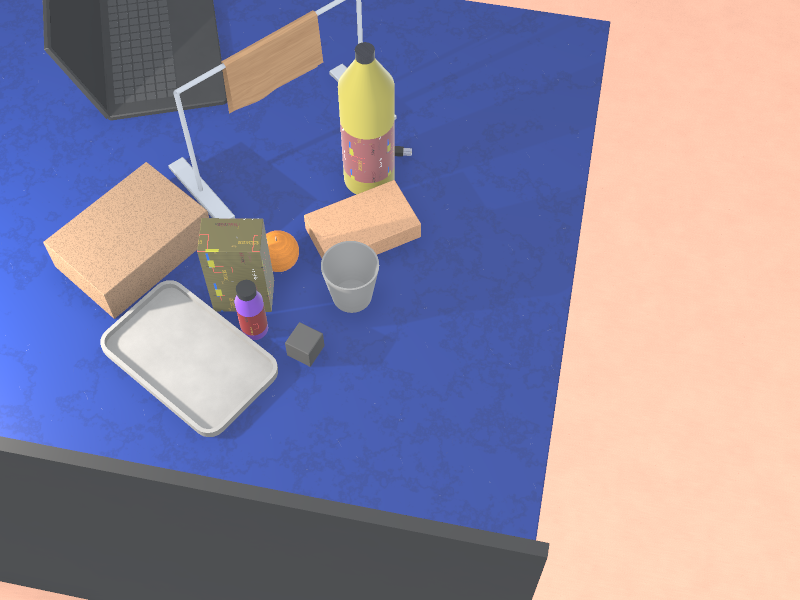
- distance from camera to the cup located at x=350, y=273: 1.8 m
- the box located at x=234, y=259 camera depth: 1.6 m
